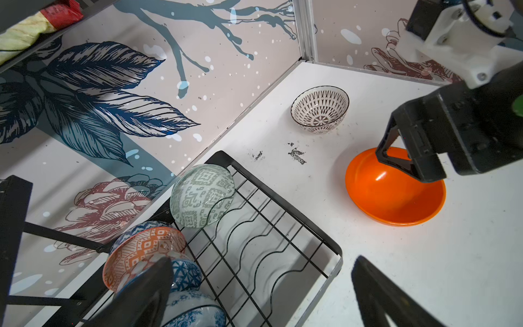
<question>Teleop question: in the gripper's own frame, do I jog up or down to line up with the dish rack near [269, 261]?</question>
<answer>down</answer>
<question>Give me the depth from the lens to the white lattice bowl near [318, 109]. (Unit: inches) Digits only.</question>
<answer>16.8</answer>
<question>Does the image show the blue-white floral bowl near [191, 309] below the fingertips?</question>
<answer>Yes.</answer>
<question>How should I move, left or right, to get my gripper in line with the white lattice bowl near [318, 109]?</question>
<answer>right</answer>
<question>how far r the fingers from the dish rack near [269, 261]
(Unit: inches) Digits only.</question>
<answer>8.9</answer>
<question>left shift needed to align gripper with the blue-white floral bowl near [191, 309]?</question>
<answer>Yes.</answer>
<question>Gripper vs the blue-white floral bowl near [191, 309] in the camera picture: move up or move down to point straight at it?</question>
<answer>down</answer>
